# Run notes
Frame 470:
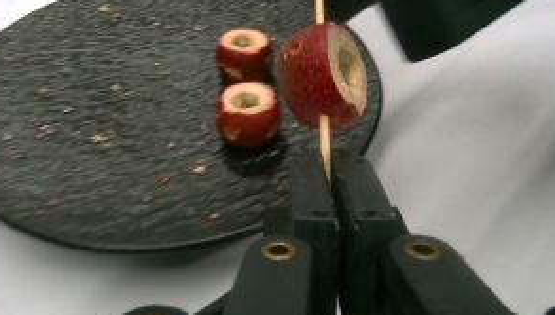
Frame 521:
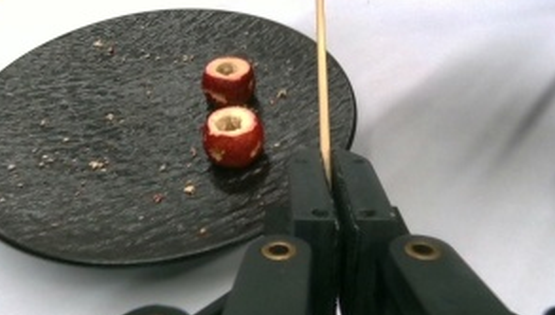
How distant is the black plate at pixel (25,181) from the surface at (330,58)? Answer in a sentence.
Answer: As the crow flies, the surface at (330,58) to the black plate at pixel (25,181) is 18.0 cm.
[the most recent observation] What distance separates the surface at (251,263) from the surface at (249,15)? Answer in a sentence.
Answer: The actual distance between the surface at (251,263) and the surface at (249,15) is close to 25.5 cm.
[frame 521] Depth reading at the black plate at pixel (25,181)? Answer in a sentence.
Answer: The distance between the lens and the black plate at pixel (25,181) is 19.4 cm.
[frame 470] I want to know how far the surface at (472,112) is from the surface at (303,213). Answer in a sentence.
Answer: distance from the surface at (472,112) to the surface at (303,213) is roughly 19.0 cm
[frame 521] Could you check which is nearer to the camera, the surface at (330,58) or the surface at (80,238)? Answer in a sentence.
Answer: Looking at the surface at (330,58) and the surface at (80,238), the camera sits closer to the surface at (80,238).
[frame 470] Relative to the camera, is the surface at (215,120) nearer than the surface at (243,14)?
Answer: Yes
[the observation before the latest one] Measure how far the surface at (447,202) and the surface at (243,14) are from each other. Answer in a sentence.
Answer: From the surface at (447,202) to the surface at (243,14) it is 16.9 cm.
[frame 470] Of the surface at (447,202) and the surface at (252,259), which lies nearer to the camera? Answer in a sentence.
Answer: Looking at the surface at (447,202) and the surface at (252,259), what sits nearer the lens is the surface at (252,259).
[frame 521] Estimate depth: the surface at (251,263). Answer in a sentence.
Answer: The camera sees the surface at (251,263) at a depth of 6.8 cm.
